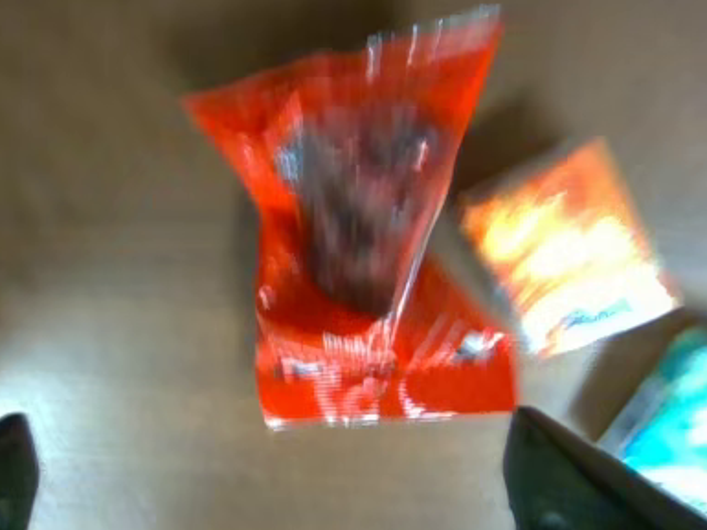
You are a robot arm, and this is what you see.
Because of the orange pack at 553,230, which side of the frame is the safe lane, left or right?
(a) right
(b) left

b

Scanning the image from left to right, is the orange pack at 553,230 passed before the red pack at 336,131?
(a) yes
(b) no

b

